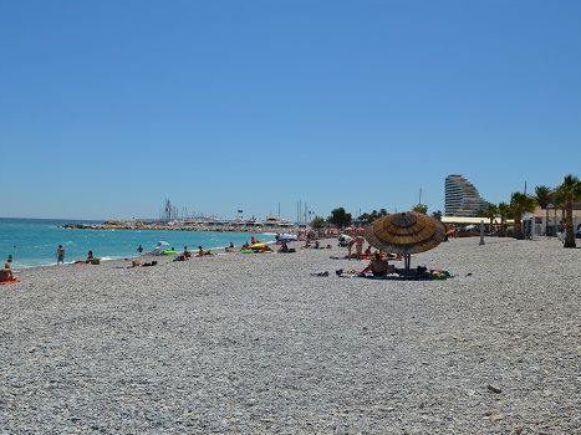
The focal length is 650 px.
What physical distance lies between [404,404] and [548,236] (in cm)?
5138

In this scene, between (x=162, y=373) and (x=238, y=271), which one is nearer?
(x=162, y=373)

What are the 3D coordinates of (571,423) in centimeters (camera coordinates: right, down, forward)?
(252, 184, 586)

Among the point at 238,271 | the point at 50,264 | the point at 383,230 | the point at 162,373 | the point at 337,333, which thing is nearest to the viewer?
the point at 162,373

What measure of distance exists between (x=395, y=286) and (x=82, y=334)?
9.27 meters

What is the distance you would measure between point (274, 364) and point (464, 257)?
2296 centimetres

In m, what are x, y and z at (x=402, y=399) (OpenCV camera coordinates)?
(1.17, 1.90, 6.79)

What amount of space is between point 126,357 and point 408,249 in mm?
12088

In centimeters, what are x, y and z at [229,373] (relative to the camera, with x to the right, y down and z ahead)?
(-75, 192, 792)

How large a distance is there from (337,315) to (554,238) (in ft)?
146

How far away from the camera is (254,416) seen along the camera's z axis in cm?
633

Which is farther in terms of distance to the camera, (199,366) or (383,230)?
(383,230)

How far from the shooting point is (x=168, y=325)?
11.4 meters

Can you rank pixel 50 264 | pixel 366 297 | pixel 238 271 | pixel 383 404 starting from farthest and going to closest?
1. pixel 50 264
2. pixel 238 271
3. pixel 366 297
4. pixel 383 404

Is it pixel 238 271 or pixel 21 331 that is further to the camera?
pixel 238 271

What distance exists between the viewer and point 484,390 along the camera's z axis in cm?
697

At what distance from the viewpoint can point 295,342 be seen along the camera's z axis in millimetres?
9736

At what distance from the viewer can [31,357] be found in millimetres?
8905

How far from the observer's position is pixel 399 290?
16530 millimetres

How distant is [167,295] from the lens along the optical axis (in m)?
16.4

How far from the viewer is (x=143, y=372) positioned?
8.03 metres

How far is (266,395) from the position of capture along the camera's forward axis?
700 centimetres

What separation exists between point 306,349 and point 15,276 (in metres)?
19.7
